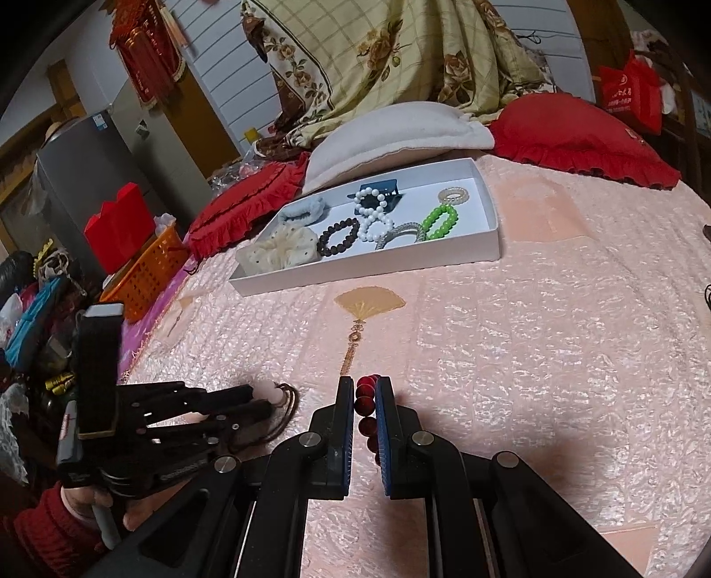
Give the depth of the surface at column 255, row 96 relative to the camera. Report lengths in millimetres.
943 millimetres
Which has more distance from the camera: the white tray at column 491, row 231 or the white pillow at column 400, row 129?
the white pillow
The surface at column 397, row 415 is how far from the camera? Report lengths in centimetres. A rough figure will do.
9 centimetres
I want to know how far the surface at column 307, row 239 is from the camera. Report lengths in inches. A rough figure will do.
13 inches
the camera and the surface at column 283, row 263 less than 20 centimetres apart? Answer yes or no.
no
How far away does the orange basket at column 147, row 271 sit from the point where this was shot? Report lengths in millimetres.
558 millimetres
